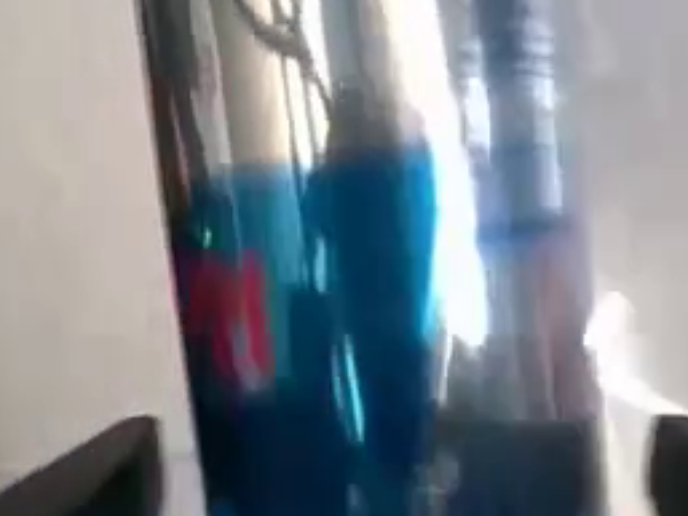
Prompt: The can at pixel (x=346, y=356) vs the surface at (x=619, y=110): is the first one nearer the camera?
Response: yes

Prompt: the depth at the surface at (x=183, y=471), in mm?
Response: It's 316 millimetres away.

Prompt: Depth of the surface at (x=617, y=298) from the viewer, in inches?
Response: Close to 10.5 inches.

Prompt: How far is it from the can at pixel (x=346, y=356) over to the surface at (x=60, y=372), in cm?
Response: Just about 26.0 centimetres.

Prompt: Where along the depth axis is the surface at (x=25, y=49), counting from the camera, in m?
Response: Depth: 0.306 metres.

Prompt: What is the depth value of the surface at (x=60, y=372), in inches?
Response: Roughly 12.7 inches from the viewpoint.

